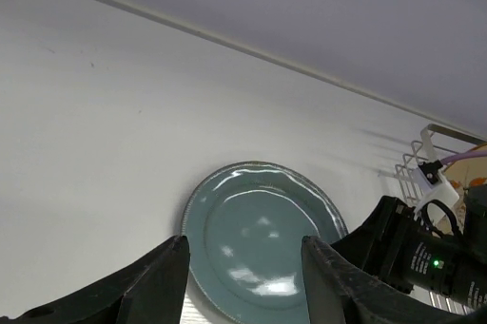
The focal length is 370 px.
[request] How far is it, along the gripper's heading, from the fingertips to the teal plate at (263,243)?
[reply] approx. 16.2 centimetres
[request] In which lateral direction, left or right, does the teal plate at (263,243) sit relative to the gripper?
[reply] right
